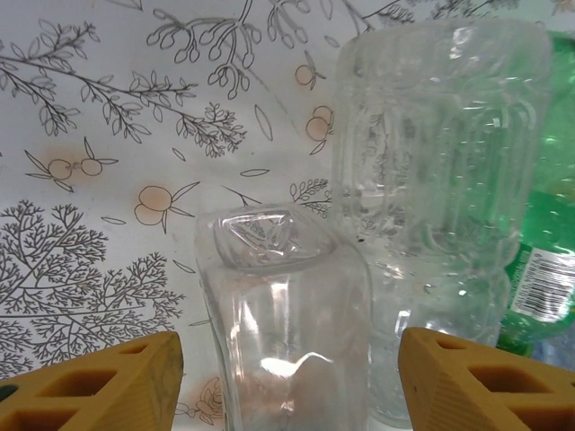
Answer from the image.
what depth is the point at 179,35 at
A) 0.53 m
B) 0.24 m
C) 0.05 m
D) 0.11 m
Answer: D
what's the real distance the point at 179,35 to the point at 47,321
A) 0.18 m
B) 0.11 m
C) 0.07 m
D) 0.04 m
Answer: B
Find the real distance, not the image one, between the point at 440,347 and the point at 150,221.
A) 0.10 m
B) 0.05 m
C) 0.18 m
Answer: A
Is it the point at 440,347 or the point at 143,154 that's farther from the camera?
A) the point at 143,154
B) the point at 440,347
Answer: A
what depth is the point at 46,212 at
A) 0.25 m
B) 0.12 m
Answer: B
I'm checking: the point at 194,163 further than 0.2 m from the camera?
A) No
B) Yes
Answer: A
What's the spatial distance between the point at 194,163 and the point at 46,212?
A) 0.32 m
B) 0.17 m
C) 0.05 m
D) 0.09 m
Answer: C
